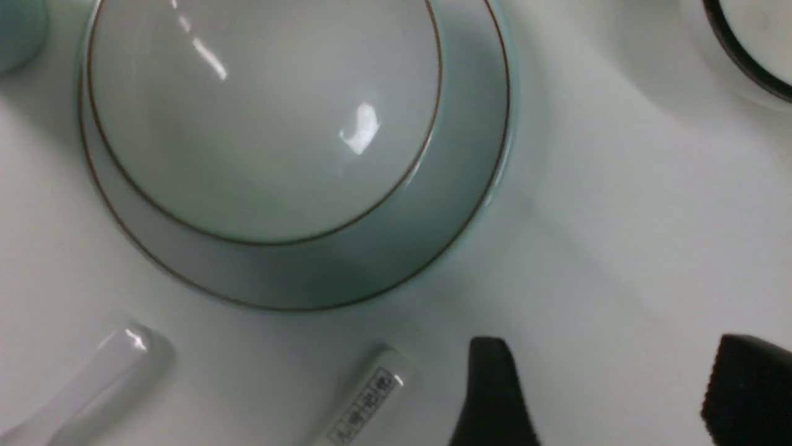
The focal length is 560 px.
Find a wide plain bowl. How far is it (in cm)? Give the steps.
Location: (413, 172)
Edges: (86, 154), (507, 154)
Apparent size = 507 - 86 = 421 px
Physical size ≈ 18.6 cm
Distance = focal length × physical size / apparent size = 560 × 18.6 / 421 = 24.7 cm
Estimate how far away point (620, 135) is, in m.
0.258
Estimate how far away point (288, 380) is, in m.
0.262
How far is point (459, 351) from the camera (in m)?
0.264
